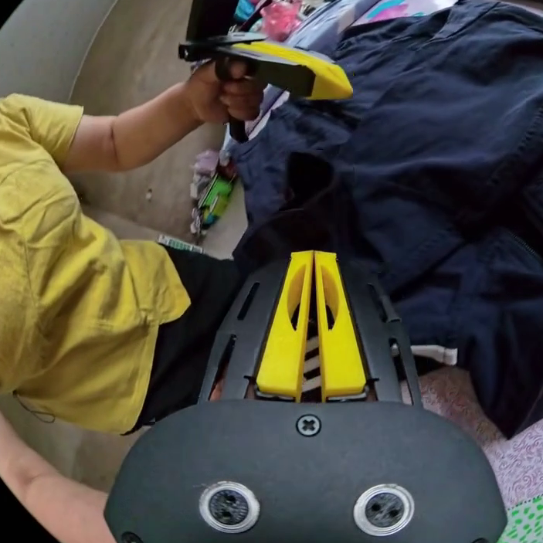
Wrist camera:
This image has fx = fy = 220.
In camera coordinates, the spot at x=161, y=224 has a depth of 3574 mm.
Measured from the camera, the spot at x=205, y=200 is 3081 mm away.
As far as I can tell, the spot at x=358, y=160 is 241 mm from the camera.
Measured from the camera, the farther of the spot at x=370, y=69 and the spot at x=436, y=323 is the spot at x=370, y=69.
From where the picture was taken, the spot at x=138, y=184 is about 3001 mm away.
